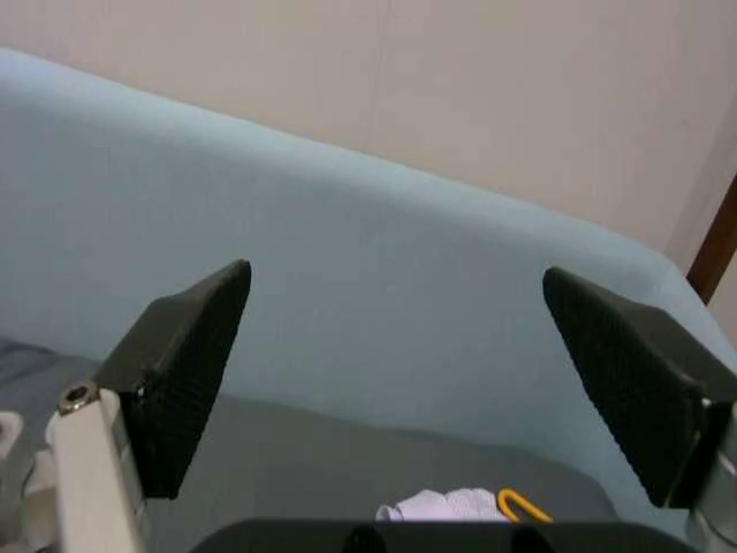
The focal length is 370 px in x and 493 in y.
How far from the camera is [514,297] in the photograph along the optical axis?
711 millimetres

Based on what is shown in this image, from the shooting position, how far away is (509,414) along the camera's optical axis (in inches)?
29.78

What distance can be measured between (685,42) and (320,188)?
2.365 ft

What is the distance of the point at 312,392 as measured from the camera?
2.308ft

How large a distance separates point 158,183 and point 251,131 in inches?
6.59

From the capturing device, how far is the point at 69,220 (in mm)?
615

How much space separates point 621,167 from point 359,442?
67.9 centimetres

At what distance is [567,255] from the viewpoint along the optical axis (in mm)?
709

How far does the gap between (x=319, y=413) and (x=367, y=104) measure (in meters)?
0.450

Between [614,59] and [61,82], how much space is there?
0.976 meters

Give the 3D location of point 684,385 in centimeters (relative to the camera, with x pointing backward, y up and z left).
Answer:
(-7.6, -1.6, -6.6)

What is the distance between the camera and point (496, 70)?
2.306ft

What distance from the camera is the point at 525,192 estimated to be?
0.776 meters

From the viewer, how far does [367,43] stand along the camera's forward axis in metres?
0.677

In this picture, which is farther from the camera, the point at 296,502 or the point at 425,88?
the point at 425,88

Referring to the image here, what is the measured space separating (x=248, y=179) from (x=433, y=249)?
33.8cm

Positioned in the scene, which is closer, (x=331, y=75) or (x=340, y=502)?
(x=340, y=502)

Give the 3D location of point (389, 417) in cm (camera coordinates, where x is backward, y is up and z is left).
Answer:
(-72.9, -20.3, -4.7)

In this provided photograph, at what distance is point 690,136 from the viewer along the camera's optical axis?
75.8 centimetres

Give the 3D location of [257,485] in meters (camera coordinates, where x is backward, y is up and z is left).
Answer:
(-0.537, -0.224, 0.157)

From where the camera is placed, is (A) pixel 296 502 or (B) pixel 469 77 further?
(B) pixel 469 77
